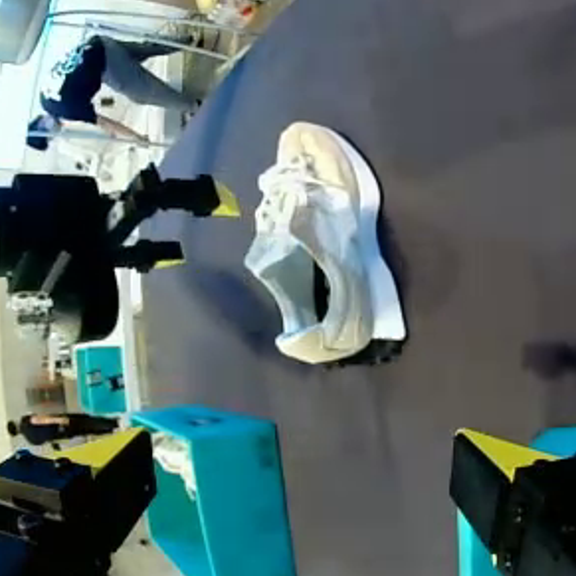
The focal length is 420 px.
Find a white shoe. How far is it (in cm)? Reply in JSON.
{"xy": [321, 194], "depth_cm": 40.7}
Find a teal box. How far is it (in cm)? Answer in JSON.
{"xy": [224, 537], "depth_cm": 50.8}
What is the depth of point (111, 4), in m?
2.731
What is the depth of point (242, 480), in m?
0.548
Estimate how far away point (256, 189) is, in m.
0.647
